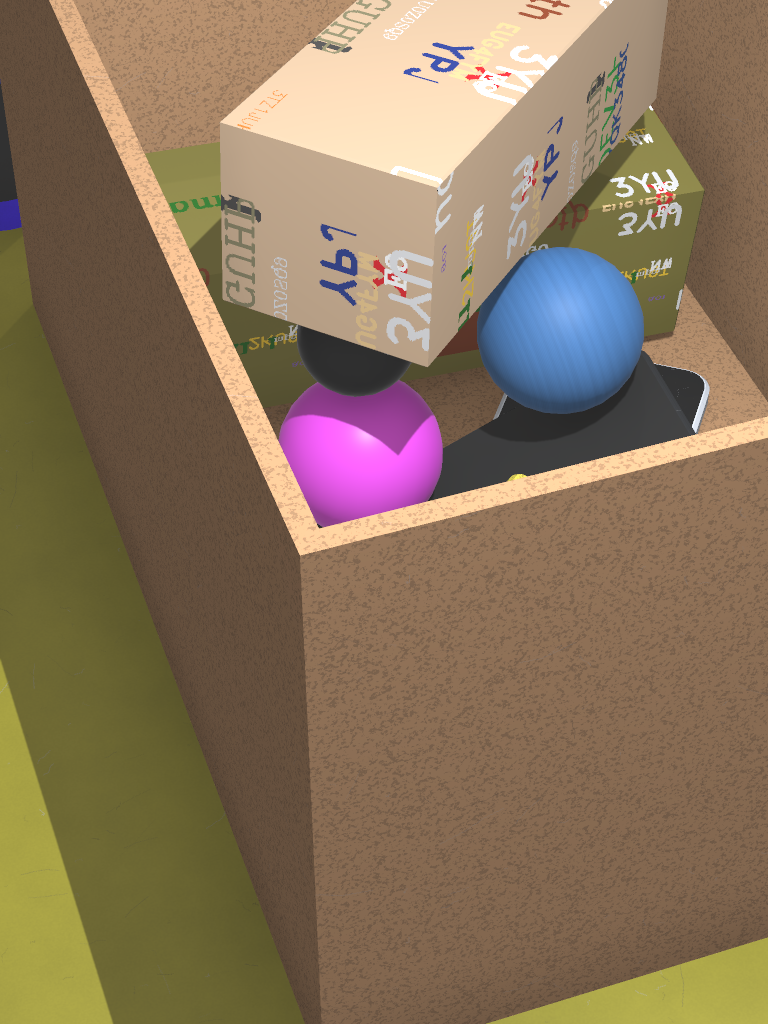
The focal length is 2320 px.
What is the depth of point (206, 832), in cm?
75.3
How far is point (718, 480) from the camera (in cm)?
56.7
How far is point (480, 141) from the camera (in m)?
0.70
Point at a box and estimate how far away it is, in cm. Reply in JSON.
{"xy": [423, 158], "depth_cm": 68.8}
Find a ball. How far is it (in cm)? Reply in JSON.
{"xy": [561, 331], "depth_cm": 76.3}
